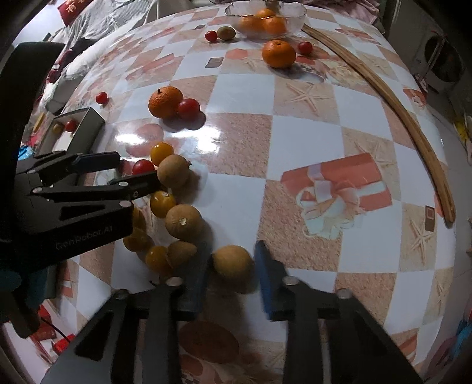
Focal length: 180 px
Which side of the orange @ x=164, y=100 would you tap to send it toward the middle of the picture, right or left?
=> Left.
If the robot collected items in top-down order as shown in the photo, which of the orange @ x=164, y=100 or the red tomato @ x=143, y=165 would be collected later?
=> The red tomato.
Zoomed in at the top of this image and scrolling down, which of the red tomato @ x=143, y=165 or the orange @ x=164, y=100 comes into view first?
=> The orange.
